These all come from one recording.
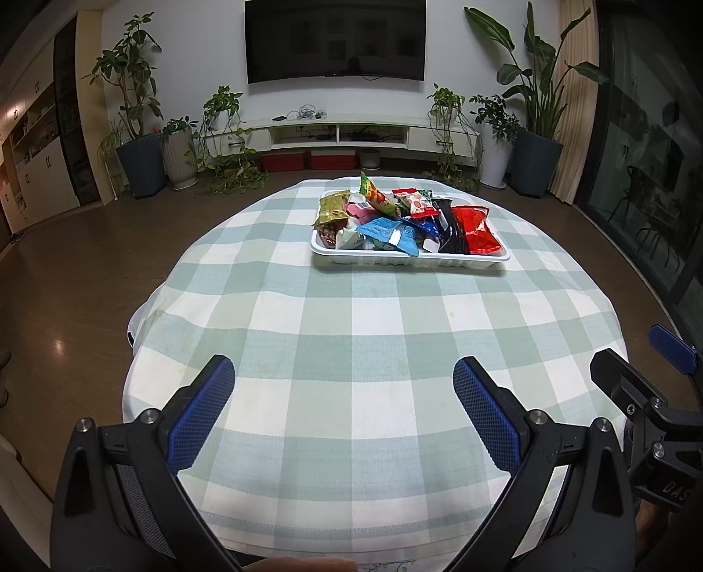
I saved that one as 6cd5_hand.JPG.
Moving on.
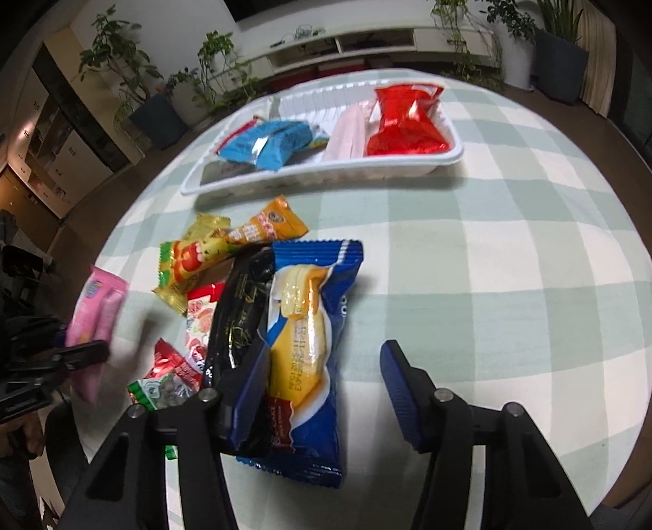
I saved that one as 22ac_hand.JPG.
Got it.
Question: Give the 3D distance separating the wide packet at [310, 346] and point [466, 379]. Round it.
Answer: about 3 inches

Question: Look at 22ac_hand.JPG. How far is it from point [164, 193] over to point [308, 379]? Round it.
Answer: about 14 inches

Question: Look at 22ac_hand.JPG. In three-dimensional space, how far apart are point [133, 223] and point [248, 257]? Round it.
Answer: about 11 inches

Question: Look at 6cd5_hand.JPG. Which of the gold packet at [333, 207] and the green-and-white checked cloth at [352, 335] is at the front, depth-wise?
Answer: the green-and-white checked cloth

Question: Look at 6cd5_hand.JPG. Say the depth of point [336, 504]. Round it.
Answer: about 6 inches

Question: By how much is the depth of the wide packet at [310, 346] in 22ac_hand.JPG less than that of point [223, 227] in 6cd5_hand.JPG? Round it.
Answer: 13 inches

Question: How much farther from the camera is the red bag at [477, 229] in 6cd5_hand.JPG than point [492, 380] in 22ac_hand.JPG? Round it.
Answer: 10 inches

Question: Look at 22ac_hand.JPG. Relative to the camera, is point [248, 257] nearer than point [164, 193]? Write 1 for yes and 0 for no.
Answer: 1

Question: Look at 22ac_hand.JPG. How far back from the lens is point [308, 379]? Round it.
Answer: about 4 inches

